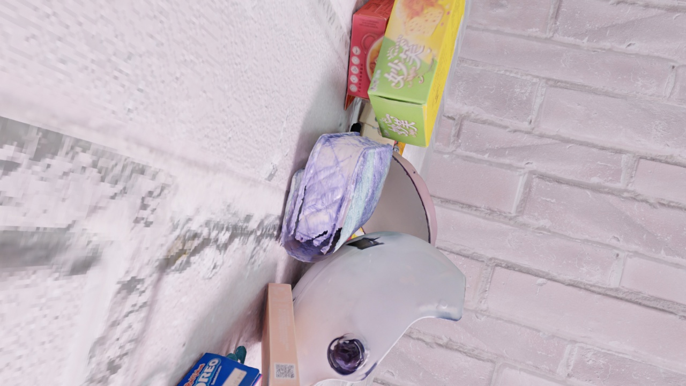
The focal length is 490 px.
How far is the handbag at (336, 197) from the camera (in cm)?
58.4
